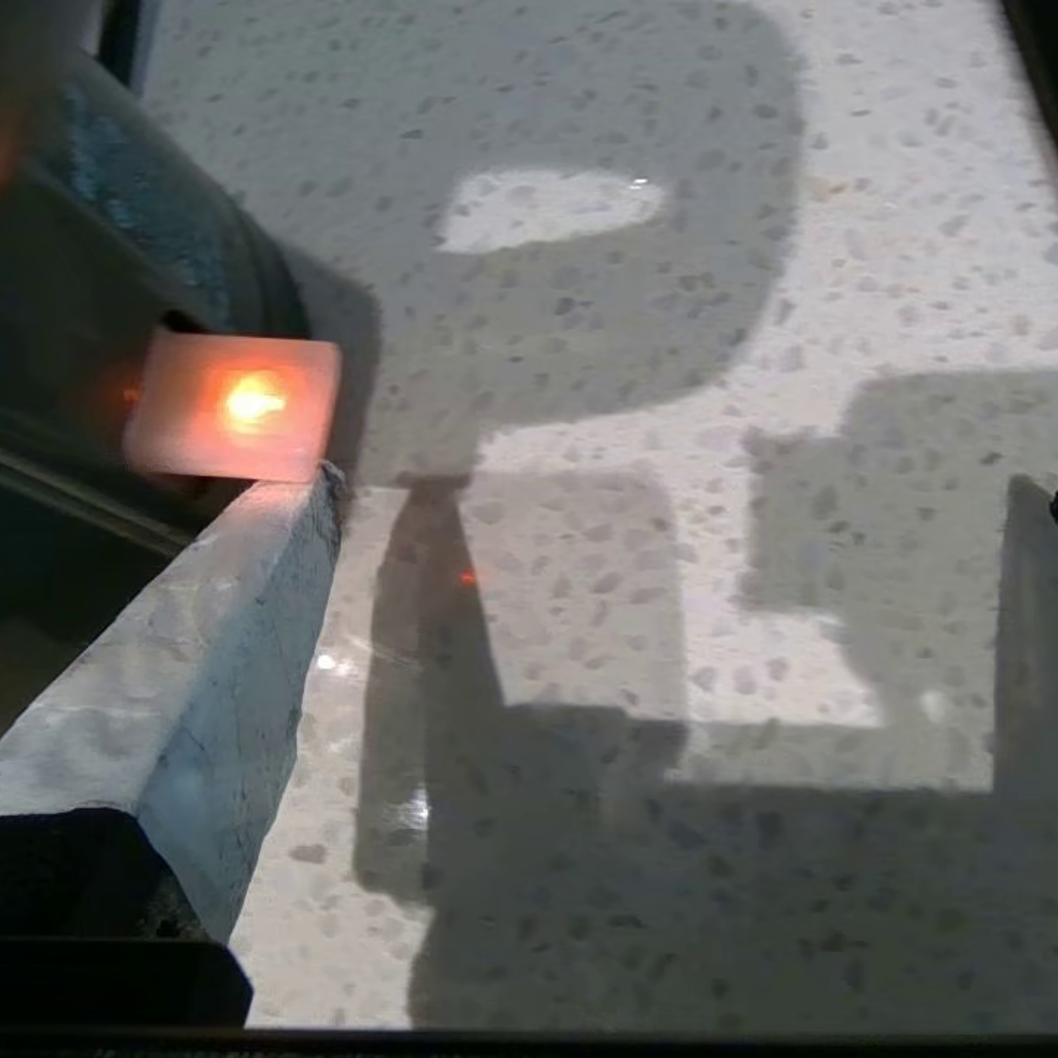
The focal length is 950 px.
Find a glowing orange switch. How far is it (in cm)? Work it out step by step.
Pixel: (235, 406)
Endpoints: (140, 399), (332, 414)
Size in pixels = √((332 − 140)² + (414 − 399)²) = 193 px
Real size ≈ 2.2 cm
Distance from the camera = focal length × real size ÷ size in pixels = 950 × 2.2 ÷ 193 = 10.8 cm
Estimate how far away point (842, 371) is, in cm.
14.6
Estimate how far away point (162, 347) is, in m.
0.112
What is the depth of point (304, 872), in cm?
13.9
